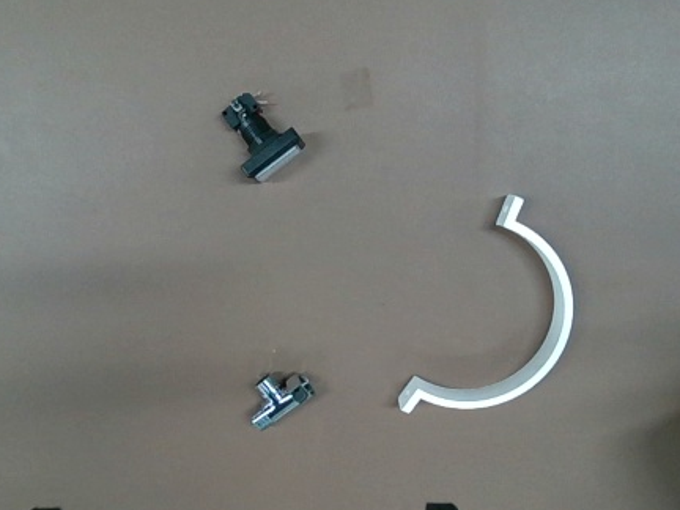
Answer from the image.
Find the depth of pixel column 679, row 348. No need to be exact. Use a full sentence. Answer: In camera coordinates, pixel column 679, row 348 has a depth of 20 in.
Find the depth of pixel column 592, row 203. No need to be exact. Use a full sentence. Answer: The camera sees pixel column 592, row 203 at a depth of 20 in.
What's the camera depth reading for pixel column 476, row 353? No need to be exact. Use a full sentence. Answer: The distance between the lens and pixel column 476, row 353 is 20 in.
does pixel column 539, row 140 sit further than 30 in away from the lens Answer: no
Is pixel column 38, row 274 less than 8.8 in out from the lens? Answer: no
